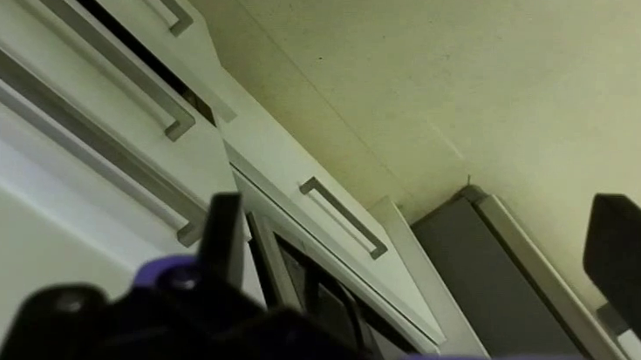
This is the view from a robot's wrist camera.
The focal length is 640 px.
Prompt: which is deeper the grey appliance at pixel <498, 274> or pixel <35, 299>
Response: grey appliance at pixel <498, 274>

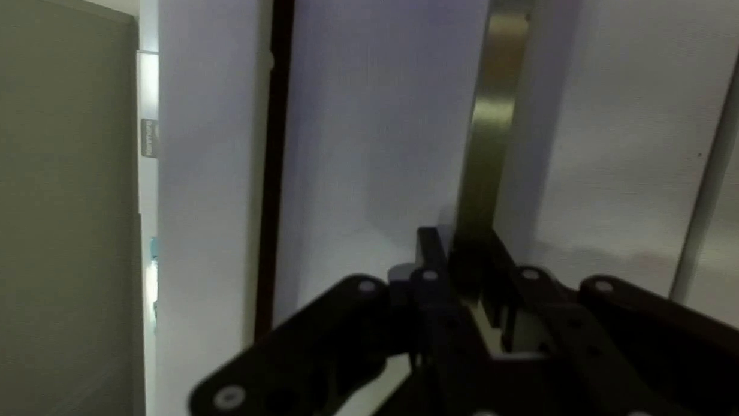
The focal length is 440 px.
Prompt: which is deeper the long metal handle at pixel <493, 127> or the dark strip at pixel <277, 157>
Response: dark strip

